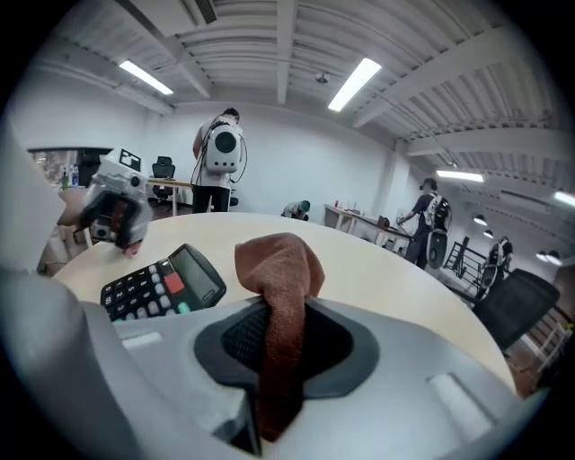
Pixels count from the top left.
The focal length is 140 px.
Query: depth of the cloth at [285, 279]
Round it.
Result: Estimated at 4 inches.
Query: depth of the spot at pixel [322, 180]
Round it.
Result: Estimated at 118 inches.
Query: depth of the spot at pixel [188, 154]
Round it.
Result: Estimated at 104 inches.
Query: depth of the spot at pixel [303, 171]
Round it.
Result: Estimated at 115 inches.
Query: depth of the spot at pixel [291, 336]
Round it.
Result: Estimated at 3 inches.
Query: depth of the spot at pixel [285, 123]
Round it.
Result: Estimated at 101 inches.
